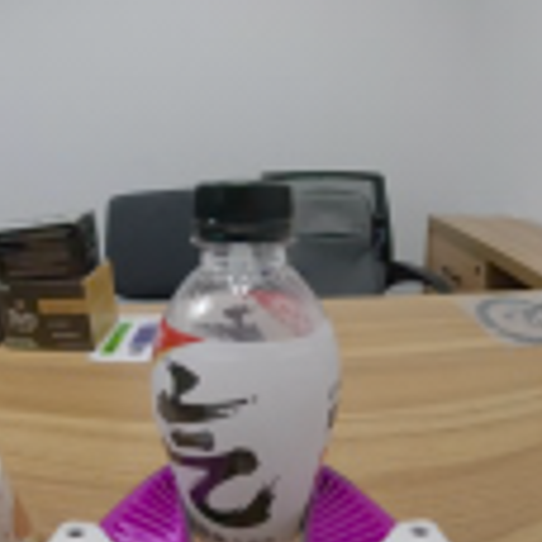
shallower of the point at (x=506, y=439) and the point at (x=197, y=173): point at (x=506, y=439)
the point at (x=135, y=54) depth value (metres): 1.49
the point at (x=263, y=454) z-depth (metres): 0.09
